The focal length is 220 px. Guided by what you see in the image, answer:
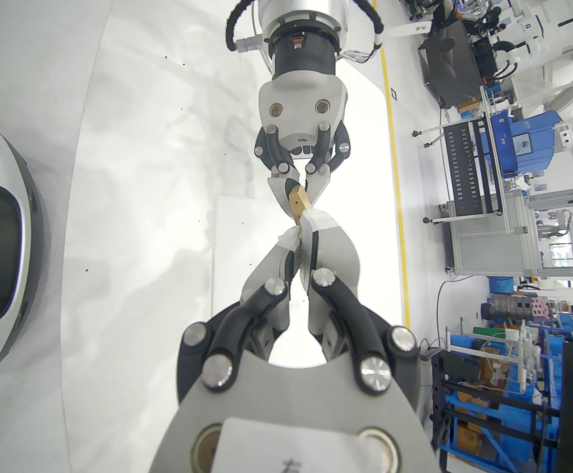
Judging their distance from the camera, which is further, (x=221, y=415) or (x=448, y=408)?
(x=448, y=408)

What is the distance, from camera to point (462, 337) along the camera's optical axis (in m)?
2.435

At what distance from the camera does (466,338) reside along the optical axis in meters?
2.412

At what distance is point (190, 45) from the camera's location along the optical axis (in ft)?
0.876

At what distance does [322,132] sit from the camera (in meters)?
0.174

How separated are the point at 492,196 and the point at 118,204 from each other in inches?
115.23

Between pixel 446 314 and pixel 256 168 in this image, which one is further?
pixel 446 314

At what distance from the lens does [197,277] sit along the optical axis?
242mm

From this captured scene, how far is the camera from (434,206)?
8.757ft

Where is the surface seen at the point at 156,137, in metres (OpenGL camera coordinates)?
(-0.151, 0.101, -0.234)

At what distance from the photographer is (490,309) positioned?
12.031 feet

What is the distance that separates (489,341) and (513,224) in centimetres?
151.8

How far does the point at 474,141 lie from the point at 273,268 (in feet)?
9.842

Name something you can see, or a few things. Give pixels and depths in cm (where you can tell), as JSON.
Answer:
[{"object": "key", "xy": [300, 251], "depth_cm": 11.6}, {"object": "brass padlock", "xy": [297, 203]}]

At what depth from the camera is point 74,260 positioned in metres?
0.182

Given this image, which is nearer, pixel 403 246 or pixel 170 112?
pixel 170 112

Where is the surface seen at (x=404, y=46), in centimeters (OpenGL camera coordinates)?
(167.6, 258.5, -287.7)

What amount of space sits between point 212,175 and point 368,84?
1.636 ft
